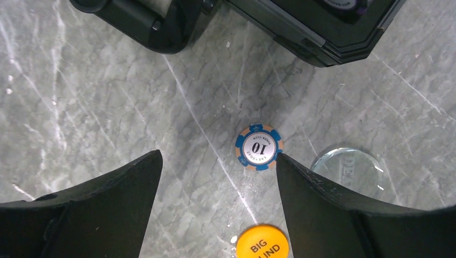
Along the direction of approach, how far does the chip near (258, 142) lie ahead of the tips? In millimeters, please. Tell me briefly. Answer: About 35 millimetres.
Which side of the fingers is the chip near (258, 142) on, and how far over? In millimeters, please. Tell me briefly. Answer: Probably 32 millimetres right.
